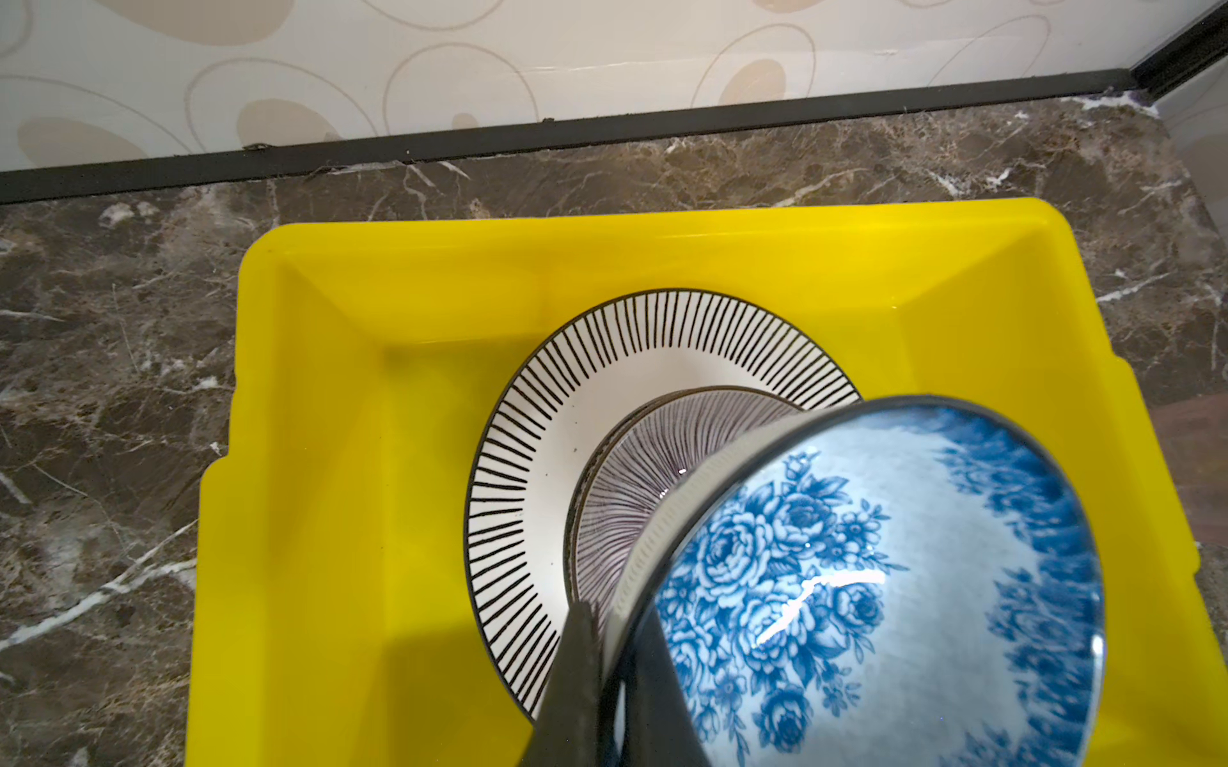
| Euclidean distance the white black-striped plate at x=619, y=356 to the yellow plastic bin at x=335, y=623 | 16.1 cm |
